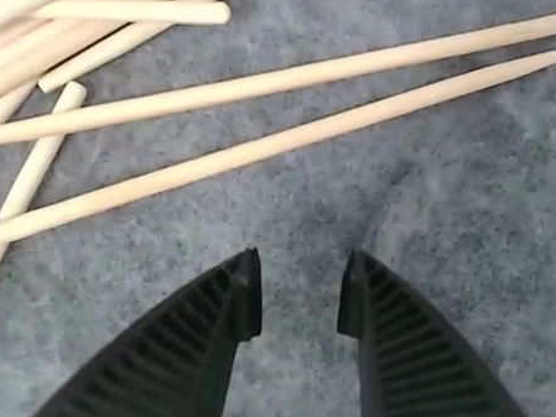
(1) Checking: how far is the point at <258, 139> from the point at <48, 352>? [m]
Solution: 0.079 metres
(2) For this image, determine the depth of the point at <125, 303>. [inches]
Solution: 6.0 inches
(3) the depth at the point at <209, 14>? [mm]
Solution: 148 millimetres
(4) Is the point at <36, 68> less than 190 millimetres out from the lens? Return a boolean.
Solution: true
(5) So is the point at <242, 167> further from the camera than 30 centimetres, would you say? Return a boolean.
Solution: false
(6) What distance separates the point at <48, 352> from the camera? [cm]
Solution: 15.1 centimetres
